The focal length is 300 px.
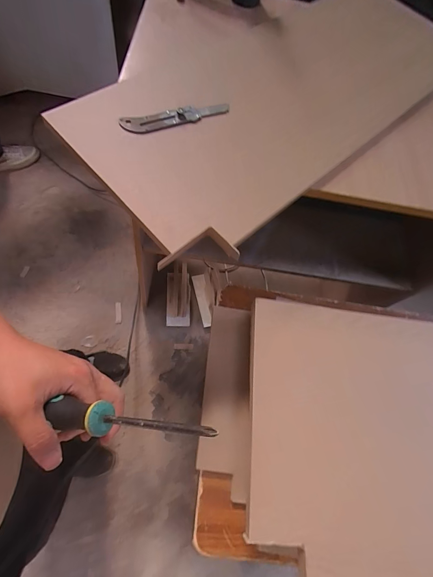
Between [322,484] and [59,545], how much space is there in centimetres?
90.1

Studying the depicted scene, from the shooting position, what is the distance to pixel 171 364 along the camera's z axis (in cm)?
119.2

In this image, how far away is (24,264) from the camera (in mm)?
1238

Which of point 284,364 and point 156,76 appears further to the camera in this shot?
point 156,76

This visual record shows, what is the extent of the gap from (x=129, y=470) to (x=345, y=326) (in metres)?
0.90

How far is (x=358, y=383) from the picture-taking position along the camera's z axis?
1.664 ft

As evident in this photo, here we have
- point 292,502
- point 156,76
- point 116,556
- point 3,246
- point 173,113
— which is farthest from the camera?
point 3,246

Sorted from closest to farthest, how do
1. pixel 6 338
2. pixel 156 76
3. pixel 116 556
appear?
pixel 6 338 → pixel 156 76 → pixel 116 556

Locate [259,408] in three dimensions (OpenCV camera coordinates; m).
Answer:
(0.063, 0.180, 0.469)

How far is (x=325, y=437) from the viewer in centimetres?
47.4

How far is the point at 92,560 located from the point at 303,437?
0.90m

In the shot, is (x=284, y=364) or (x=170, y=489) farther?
(x=170, y=489)

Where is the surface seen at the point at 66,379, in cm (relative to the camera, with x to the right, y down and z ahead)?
(-13.4, 8.0, 26.2)

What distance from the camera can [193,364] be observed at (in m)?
1.20

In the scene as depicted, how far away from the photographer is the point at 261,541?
1.243ft

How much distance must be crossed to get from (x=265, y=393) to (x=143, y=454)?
79.0 cm

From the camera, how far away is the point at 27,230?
1339 mm

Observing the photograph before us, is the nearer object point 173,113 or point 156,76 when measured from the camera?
point 173,113

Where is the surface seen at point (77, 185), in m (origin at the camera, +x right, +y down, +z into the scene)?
(-0.685, -0.507, 1.423)

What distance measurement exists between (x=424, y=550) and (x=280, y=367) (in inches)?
10.60

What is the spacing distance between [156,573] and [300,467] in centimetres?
85.6

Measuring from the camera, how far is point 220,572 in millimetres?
971

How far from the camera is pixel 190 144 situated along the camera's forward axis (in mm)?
523
